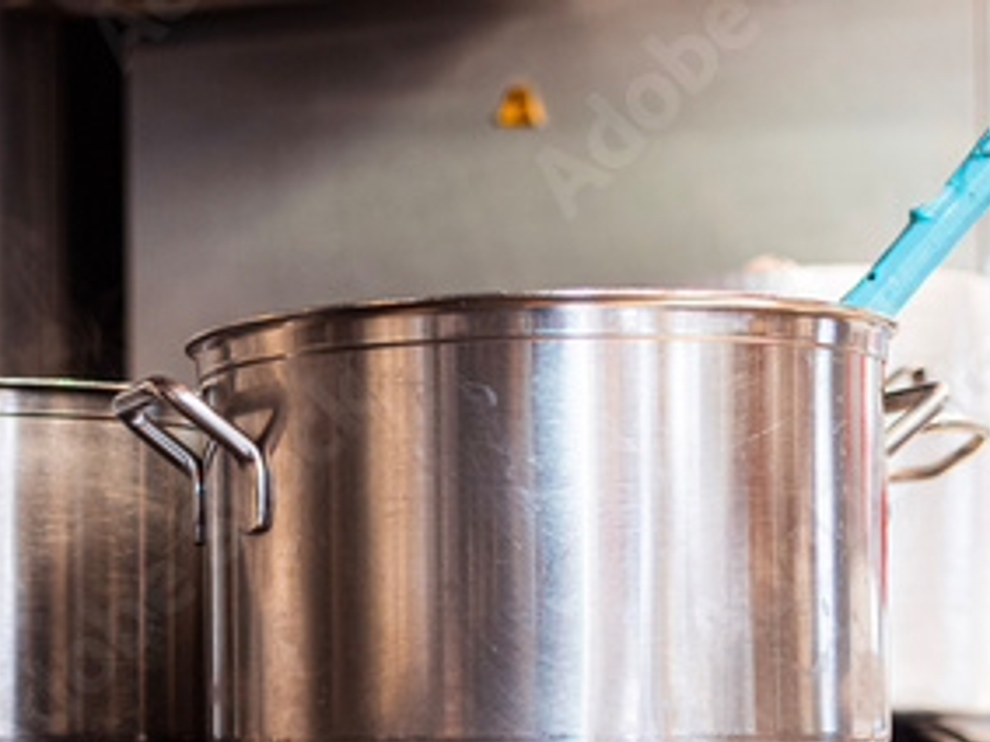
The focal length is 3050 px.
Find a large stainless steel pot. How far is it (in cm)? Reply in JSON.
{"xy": [543, 537], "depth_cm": 129.4}
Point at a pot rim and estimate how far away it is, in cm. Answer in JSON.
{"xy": [543, 302], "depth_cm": 130.2}
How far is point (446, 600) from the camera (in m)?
1.301
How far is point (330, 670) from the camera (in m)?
1.329
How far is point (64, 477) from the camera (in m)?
1.552
